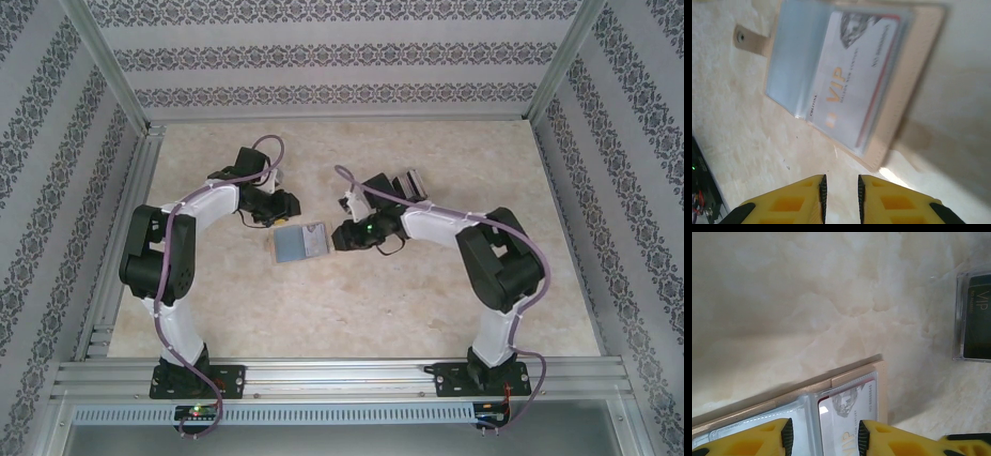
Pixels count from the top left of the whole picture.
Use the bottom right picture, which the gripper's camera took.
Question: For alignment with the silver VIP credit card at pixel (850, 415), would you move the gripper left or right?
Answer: right

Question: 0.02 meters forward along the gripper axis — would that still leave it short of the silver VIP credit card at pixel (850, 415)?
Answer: yep

